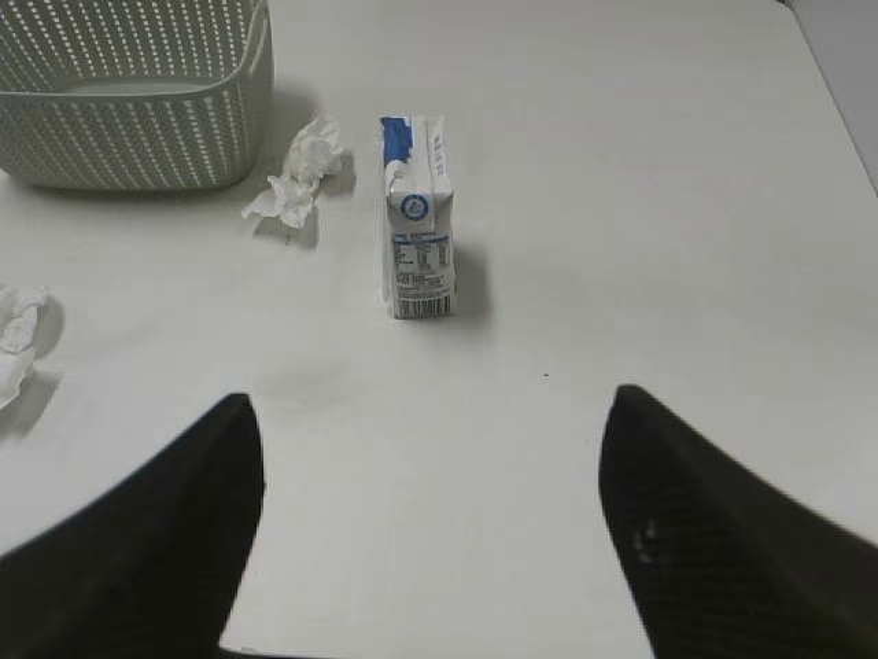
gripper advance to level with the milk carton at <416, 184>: 0.20 metres.
